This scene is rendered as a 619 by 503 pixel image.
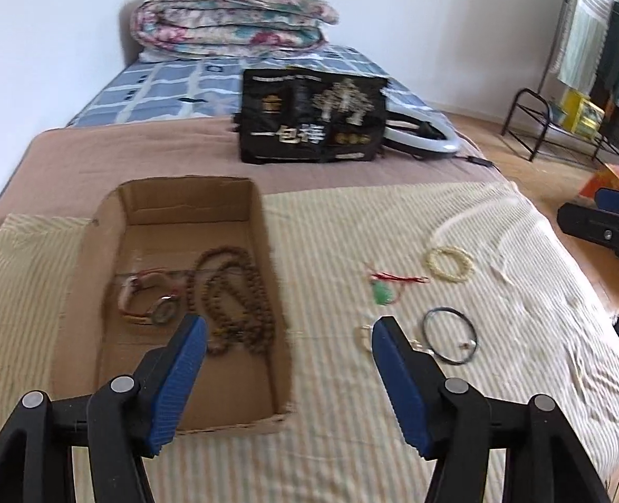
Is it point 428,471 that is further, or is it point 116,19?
point 116,19

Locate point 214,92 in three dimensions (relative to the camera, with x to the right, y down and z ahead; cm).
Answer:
(-23.1, -39.2, 71.1)

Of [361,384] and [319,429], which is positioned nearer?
[319,429]

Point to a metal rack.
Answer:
(565, 126)

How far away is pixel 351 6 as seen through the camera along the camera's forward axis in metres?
1.30

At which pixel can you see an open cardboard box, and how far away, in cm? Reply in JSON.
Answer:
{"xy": [270, 274], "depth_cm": 27.5}

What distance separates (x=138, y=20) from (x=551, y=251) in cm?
130.1

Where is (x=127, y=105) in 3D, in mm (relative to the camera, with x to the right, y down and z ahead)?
(-442, -355, 647)

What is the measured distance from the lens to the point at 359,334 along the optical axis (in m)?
0.30

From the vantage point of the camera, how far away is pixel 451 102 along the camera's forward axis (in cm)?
181.6

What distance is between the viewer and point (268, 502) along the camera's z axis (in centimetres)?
18.9

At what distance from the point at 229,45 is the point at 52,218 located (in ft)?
3.10

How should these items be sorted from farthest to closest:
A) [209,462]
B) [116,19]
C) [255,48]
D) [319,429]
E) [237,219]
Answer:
1. [255,48]
2. [116,19]
3. [237,219]
4. [319,429]
5. [209,462]

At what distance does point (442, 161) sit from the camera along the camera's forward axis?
1.945ft

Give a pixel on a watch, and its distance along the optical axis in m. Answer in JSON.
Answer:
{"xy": [145, 298], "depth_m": 0.286}

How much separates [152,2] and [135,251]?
0.98 m

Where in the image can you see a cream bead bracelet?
[448,263]

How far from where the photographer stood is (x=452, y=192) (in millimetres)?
508

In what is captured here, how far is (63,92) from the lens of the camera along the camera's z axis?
0.53m

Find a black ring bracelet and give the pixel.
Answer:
(448, 335)

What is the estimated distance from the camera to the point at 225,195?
0.35 m

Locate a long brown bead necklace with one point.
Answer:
[235, 298]

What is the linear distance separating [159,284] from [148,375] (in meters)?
0.25
